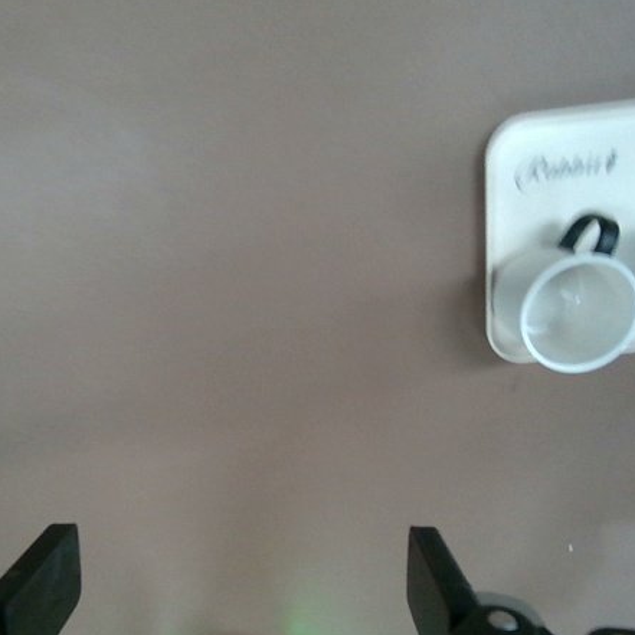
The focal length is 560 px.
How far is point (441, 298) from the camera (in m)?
0.532
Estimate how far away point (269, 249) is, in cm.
52.2
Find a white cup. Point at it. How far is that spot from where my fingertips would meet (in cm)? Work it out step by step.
Where the fingertips would meet: at (243, 556), depth ≈ 16.4 cm
White cup: at (572, 304), depth ≈ 52.8 cm
Ahead = object depth - fingertip depth = 52.8 - 16.4 = 36.4 cm
Right of the fingertips ≈ 29.0 cm
Down from the fingertips ≈ -10.2 cm
Straight-line distance = √(ahead² + right² + down²) = √(36.4² + 29.0² + (-10.2)²) = 47.6 cm
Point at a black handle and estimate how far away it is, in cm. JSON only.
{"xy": [608, 239], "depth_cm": 46.8}
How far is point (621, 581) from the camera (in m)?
0.622
